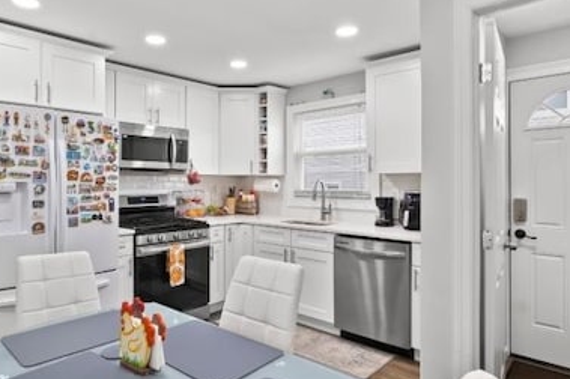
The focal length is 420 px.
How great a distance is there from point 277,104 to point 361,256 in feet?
6.69

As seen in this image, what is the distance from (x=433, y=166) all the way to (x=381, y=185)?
6.72 feet

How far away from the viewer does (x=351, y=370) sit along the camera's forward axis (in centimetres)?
309

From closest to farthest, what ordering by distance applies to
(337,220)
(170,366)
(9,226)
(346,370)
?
(170,366) → (9,226) → (346,370) → (337,220)

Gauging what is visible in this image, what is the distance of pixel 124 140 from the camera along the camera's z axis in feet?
12.0

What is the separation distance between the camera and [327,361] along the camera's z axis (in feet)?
10.6

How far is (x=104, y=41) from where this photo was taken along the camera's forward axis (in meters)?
3.05

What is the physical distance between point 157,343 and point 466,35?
6.03 feet

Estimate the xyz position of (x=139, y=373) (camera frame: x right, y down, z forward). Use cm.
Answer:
(-48, 60, 136)

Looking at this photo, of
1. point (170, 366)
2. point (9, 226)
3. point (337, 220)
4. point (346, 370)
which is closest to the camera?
point (170, 366)

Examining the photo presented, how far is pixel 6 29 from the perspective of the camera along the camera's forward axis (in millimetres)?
2577

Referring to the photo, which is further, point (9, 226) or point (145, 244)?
point (145, 244)

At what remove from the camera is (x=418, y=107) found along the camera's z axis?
11.6 ft

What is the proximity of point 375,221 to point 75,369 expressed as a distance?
3.17 meters

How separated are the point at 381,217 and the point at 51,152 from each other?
2804 mm

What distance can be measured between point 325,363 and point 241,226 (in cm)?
158

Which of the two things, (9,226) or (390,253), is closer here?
(9,226)

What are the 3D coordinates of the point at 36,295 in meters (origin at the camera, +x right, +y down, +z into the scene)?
(-1.19, 0.51, 1.91)

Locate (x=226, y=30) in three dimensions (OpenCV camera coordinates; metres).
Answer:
(-0.44, -1.15, 2.99)

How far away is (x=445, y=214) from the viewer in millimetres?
2038

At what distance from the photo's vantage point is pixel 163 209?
13.7 feet

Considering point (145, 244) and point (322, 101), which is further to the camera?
point (322, 101)

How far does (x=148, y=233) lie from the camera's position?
3.42 m
